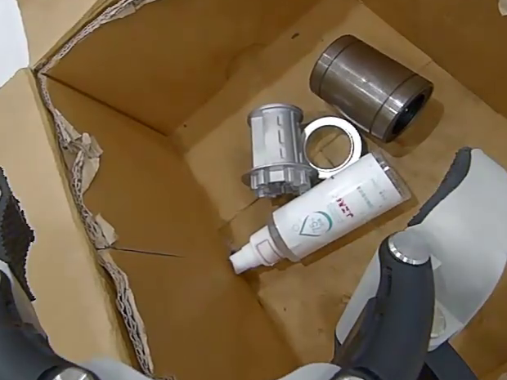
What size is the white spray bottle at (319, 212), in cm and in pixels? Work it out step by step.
Actual span ≈ 13.9 cm
Opposite edges: (231, 263), (392, 171)
Span in the image = √((392 - 231)² + (263 - 171)²) = 185 px
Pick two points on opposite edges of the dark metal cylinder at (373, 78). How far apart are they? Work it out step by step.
Actual span ≈ 5.3 cm
Opposite edges: (349, 120), (387, 55)
Span in the image = √((387 - 349)² + (120 - 55)²) = 75 px
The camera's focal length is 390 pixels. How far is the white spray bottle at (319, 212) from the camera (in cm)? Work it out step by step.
Depth = focal length · actual span / span in the image = 390 · 13.9 / 185 = 29.3 cm
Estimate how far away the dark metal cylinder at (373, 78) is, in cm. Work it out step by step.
Depth = focal length · actual span / span in the image = 390 · 5.3 / 75 = 27.6 cm
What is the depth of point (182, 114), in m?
0.39
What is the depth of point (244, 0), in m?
0.33
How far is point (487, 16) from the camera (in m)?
0.20
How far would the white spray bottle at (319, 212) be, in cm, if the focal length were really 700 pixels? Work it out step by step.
Depth = focal length · actual span / span in the image = 700 · 13.9 / 185 = 52.6 cm
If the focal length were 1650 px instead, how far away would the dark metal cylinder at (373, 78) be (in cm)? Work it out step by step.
Depth = focal length · actual span / span in the image = 1650 · 5.3 / 75 = 116.6 cm
